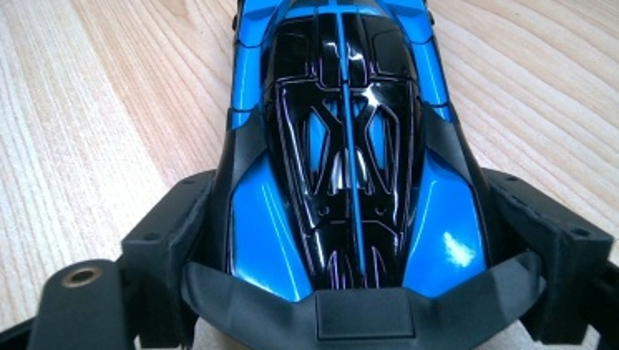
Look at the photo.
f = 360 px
The distance from the camera to the point at column 87, row 178 comes out to 119 mm.
The z-distance from the camera to the point at column 608, row 53 is 140 mm.
Relative to the camera, the point at column 223, row 279 sits at a depth of 63 mm.
In this photo, of the point at column 175, row 34 and the point at column 249, row 166, the more distant one is the point at column 175, row 34.
